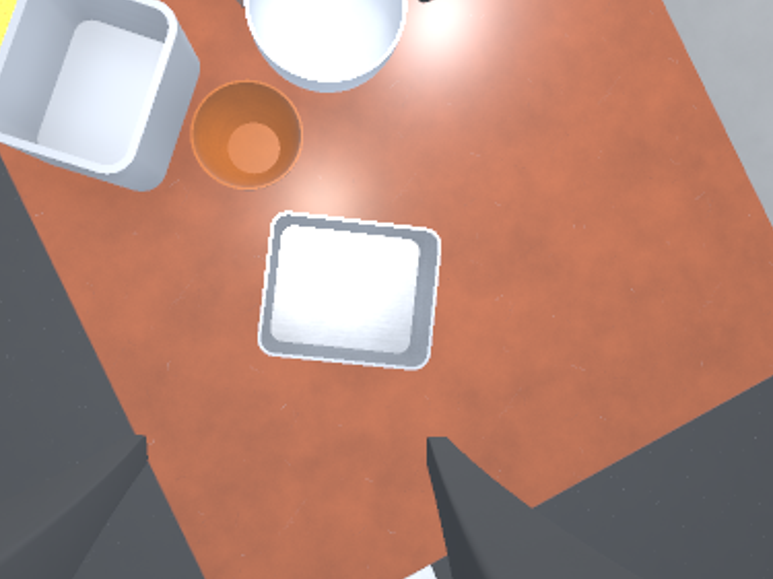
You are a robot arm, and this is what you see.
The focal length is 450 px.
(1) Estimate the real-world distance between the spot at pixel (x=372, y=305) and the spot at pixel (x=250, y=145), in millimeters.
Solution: 184
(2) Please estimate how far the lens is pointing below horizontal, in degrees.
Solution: 82
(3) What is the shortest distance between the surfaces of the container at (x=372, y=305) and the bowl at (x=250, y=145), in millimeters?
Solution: 29
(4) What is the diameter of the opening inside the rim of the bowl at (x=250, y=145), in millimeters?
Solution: 88
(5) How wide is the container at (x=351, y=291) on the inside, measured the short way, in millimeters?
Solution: 106
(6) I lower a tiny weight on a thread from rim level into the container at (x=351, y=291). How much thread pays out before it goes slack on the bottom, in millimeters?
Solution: 68
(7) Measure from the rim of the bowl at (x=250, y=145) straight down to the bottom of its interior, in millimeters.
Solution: 38
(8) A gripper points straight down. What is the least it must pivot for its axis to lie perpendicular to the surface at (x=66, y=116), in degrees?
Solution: 0
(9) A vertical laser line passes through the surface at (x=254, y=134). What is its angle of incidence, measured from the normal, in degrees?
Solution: 1
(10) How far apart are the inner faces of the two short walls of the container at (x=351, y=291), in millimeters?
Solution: 129
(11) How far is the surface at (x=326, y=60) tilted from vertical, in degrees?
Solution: 90
